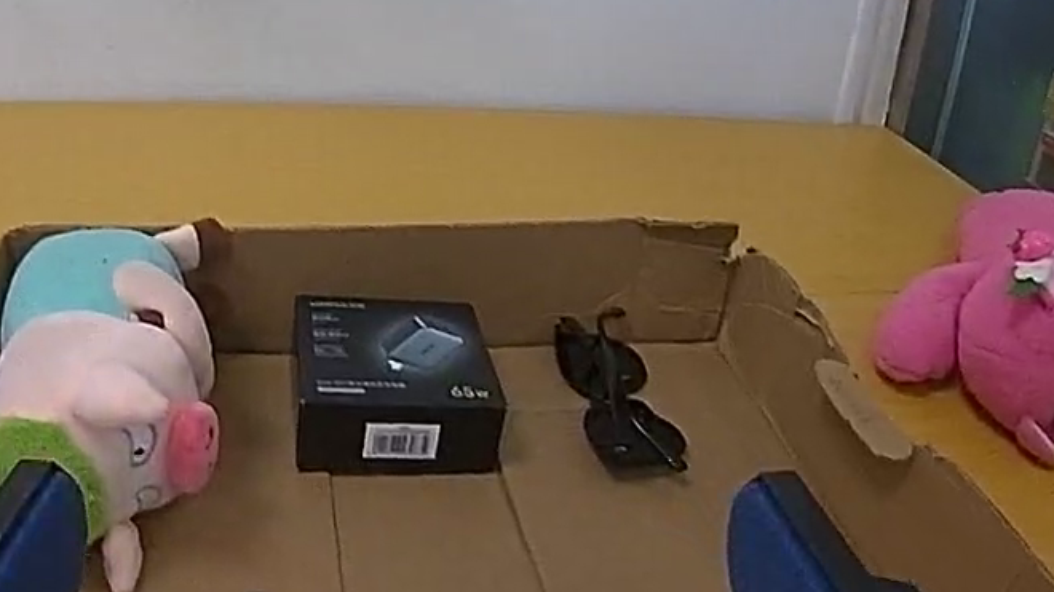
**To centre the pink pig plush in the photo, should the pink pig plush be slid left or right, as seen from the camera?**
Right

**Which way should the pink pig plush be pushed to move it toward the middle of the photo, right or left?**
Right

